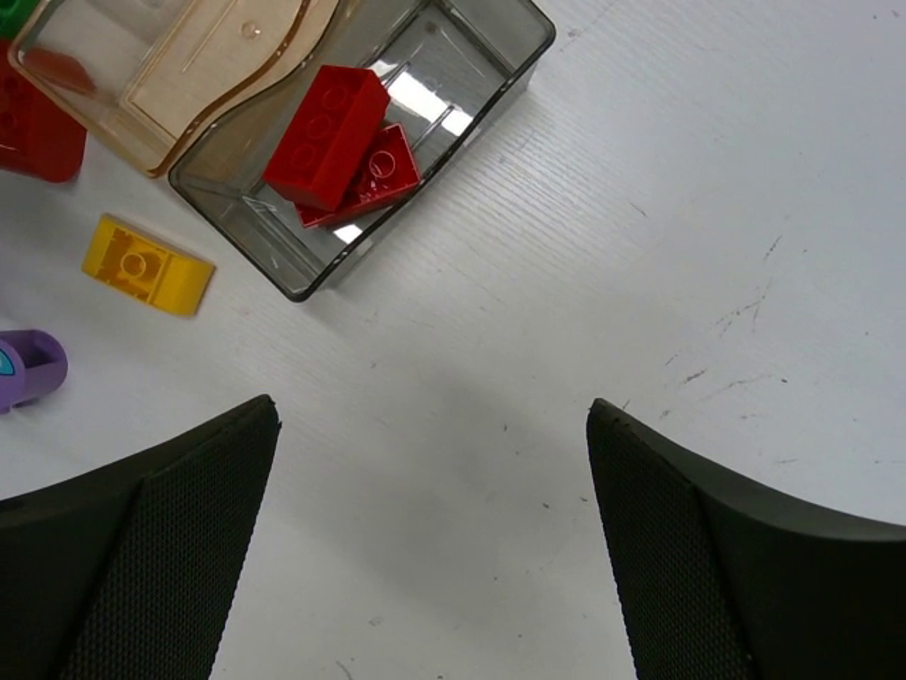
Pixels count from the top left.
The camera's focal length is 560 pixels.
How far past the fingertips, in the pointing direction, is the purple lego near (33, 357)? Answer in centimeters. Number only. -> 10.1
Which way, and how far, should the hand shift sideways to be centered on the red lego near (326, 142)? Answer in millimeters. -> 52 to the left
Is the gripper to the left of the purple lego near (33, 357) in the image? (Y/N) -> N
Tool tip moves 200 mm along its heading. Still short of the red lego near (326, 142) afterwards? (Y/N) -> N
